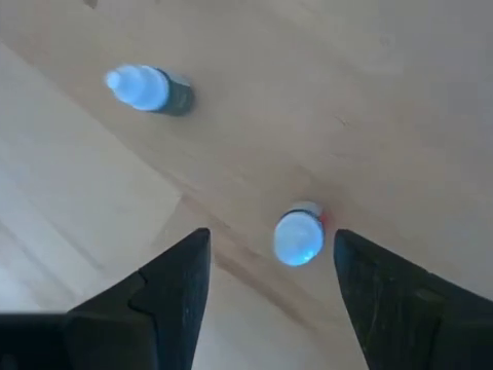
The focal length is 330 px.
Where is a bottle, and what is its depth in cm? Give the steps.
Position in the image: (148, 87)
Edge pixels: (146, 110), (153, 67)
Apparent size = √((153 − 146)² + (110 − 67)²) = 44 px
Real size ≈ 1.6 cm
Depth = focal length × real size / apparent size = 330 × 1.6 / 44 = 12.0 cm
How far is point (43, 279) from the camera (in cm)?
20.0
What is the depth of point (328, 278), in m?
0.149
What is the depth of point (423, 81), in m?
0.128
